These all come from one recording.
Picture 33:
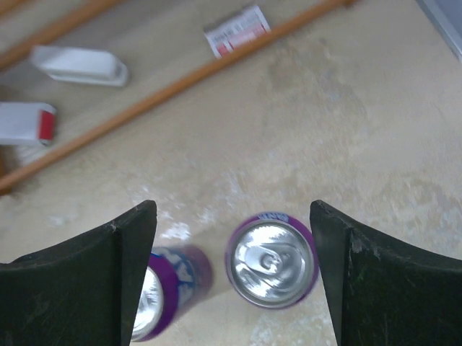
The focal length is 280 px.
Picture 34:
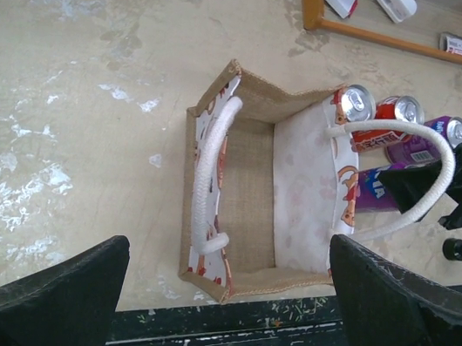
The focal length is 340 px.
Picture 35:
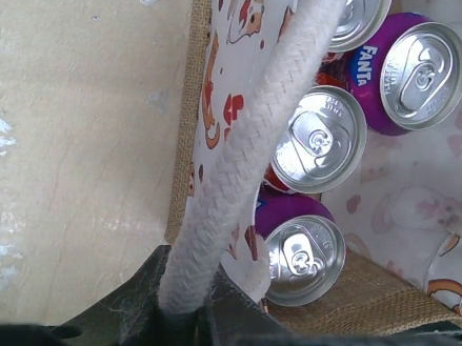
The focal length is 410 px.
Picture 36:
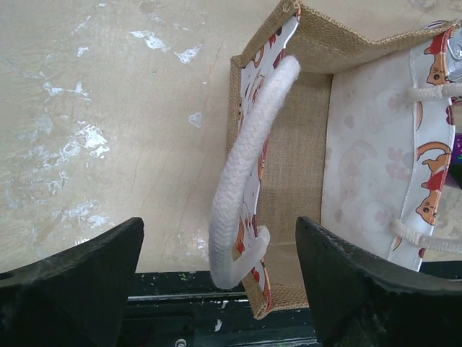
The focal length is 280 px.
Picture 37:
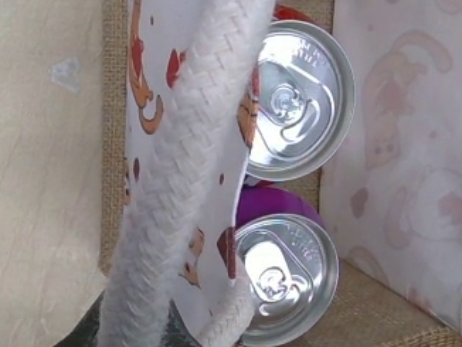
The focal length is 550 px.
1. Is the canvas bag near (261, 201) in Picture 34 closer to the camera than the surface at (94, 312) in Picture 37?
No
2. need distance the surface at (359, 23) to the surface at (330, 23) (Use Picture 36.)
About 21.2 cm
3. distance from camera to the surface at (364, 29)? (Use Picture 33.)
About 31.5 cm
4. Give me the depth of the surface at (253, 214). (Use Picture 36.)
About 19.5 cm
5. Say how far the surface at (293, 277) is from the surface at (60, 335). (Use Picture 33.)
About 13.3 cm
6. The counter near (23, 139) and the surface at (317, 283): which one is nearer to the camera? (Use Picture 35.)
The surface at (317, 283)
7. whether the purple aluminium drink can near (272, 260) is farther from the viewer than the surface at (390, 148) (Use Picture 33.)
No
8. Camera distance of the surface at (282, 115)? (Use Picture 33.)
About 31.5 cm
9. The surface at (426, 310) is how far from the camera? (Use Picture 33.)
About 6.1 cm
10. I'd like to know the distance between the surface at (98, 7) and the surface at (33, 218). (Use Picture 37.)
About 11.3 cm
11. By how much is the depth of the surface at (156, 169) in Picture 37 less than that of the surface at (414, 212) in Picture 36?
15.0 cm
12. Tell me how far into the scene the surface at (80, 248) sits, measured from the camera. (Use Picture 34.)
About 38.3 cm
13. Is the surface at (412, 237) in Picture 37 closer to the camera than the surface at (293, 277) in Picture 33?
No
